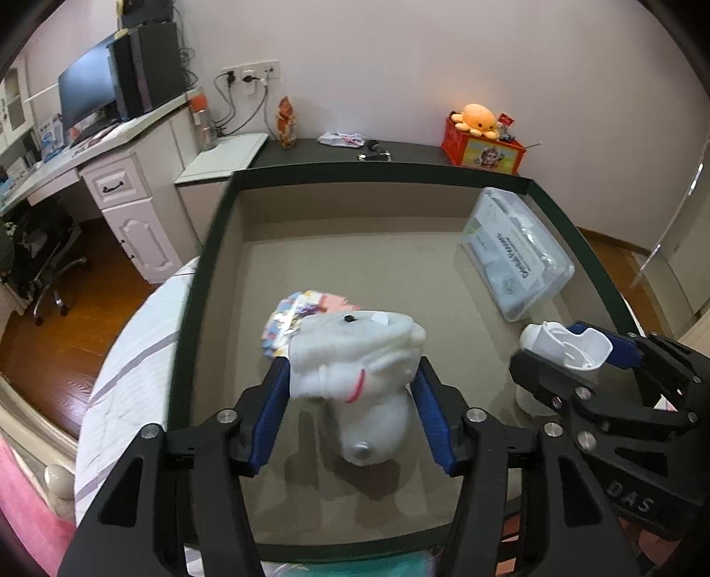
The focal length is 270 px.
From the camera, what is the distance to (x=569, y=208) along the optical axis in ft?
4.319

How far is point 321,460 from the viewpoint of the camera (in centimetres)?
12.3

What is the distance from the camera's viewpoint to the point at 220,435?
6.4cm

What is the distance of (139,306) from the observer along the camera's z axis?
100.5 centimetres

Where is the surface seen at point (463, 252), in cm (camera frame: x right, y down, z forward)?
(9.9, -3.4, 21.8)

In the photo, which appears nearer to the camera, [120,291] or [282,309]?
[282,309]

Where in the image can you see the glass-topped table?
(310, 257)

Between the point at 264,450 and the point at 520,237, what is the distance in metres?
0.186

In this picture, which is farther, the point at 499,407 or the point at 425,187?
the point at 425,187

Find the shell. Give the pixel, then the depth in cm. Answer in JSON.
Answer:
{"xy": [572, 346], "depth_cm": 10.4}

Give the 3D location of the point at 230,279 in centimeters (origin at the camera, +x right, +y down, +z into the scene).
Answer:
(-8.0, -0.8, 17.4)

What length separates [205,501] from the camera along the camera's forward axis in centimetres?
4.1

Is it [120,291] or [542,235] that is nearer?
[542,235]

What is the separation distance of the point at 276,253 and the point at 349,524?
0.192 m

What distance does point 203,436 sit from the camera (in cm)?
6.3

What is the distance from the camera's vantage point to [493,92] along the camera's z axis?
0.863m

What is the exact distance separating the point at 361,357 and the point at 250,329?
0.103 meters

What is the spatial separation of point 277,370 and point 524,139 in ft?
5.073

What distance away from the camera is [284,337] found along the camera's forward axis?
13.7 cm
